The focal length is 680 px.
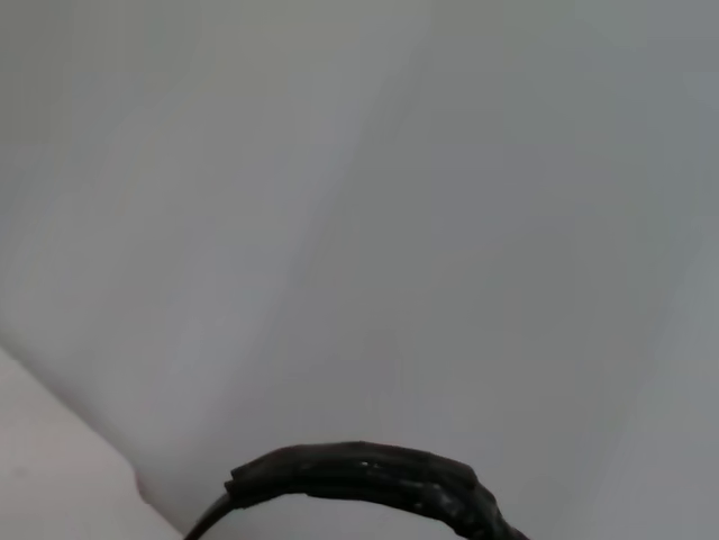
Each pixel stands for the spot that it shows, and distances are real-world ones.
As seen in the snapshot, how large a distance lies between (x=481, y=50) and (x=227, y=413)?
33.2 cm

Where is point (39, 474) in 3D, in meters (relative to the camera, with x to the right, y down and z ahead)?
(-0.234, 0.145, 0.491)

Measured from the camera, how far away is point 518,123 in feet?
1.50

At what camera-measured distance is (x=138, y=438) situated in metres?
0.58

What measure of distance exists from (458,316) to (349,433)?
116 millimetres

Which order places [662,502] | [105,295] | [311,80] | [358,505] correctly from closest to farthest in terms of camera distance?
[662,502] < [358,505] < [311,80] < [105,295]

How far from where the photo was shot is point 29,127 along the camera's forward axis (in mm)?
697

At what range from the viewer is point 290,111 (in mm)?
549

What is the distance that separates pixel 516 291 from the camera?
44.3 centimetres

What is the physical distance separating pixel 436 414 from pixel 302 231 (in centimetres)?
17.5

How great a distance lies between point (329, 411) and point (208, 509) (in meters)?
0.13

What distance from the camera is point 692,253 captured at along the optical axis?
0.40m

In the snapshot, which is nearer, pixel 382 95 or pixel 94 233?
pixel 382 95

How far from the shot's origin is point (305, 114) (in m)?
0.54

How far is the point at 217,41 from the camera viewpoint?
595 mm

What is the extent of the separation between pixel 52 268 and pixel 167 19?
10.15 inches

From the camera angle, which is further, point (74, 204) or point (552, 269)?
point (74, 204)

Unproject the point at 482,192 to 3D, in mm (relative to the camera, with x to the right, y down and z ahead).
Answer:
(78, -53, 462)

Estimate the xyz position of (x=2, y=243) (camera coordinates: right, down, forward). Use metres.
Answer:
(-0.369, -0.028, 0.696)

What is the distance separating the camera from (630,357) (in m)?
0.41

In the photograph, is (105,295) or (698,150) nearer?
(698,150)

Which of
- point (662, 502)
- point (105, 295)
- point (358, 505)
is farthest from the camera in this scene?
point (105, 295)

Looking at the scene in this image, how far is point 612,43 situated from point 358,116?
18.4 centimetres
